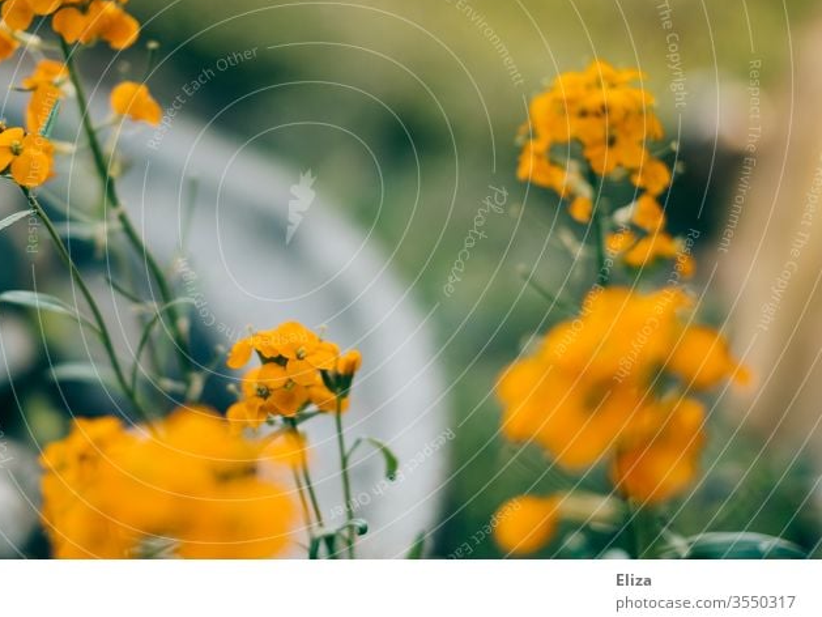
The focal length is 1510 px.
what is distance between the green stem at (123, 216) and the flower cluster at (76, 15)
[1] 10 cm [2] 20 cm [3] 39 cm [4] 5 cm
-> [4] 5 cm
